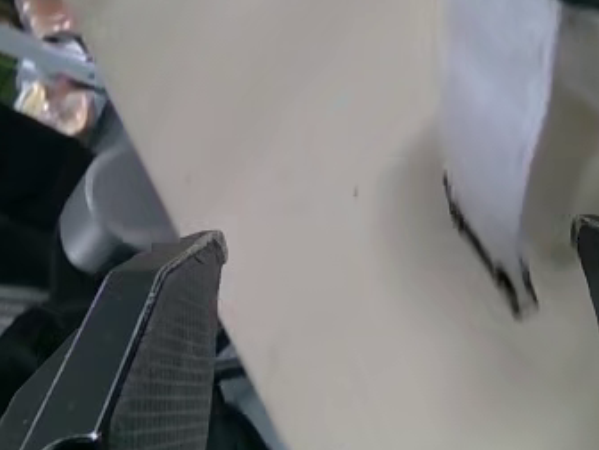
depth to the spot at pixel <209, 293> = 10.3 cm.
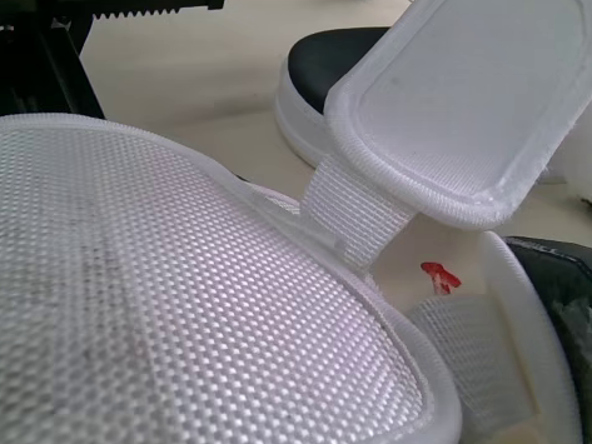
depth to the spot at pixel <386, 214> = 10.0 cm.
